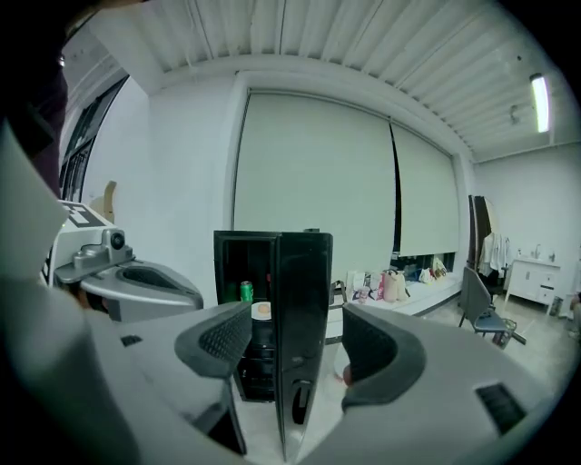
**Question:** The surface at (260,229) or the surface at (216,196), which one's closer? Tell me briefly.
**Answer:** The surface at (216,196) is nearer the lens.

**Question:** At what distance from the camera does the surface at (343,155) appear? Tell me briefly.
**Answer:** Roughly 49.1 in from the viewpoint.

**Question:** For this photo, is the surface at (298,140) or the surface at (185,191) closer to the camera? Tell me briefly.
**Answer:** The surface at (185,191) is closest.

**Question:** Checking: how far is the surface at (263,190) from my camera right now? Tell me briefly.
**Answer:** 45.7 in.

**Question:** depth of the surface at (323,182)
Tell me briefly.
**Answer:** Roughly 48.6 in from the viewpoint.

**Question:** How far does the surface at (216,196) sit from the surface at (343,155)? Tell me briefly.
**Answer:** roughly 49.5 in

